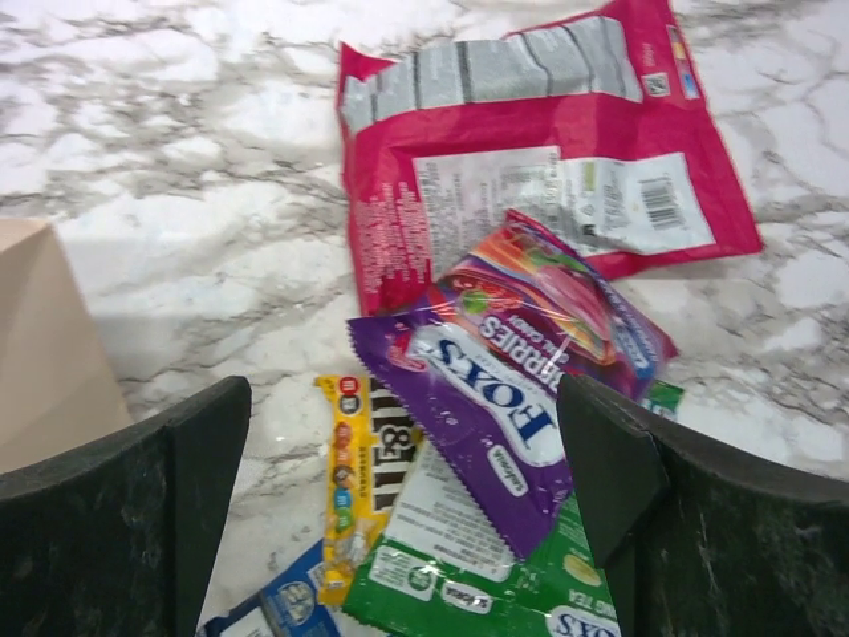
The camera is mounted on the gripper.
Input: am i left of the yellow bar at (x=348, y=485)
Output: No.
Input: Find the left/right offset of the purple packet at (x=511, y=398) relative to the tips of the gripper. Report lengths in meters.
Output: Right by 0.048 meters.
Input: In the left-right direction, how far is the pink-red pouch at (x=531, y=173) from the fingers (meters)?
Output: Right by 0.074 meters.
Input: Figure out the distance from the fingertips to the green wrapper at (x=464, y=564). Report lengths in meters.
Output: Approx. 0.123 meters.
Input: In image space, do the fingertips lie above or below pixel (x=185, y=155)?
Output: Below.
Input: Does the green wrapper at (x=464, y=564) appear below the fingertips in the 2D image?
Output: Yes.
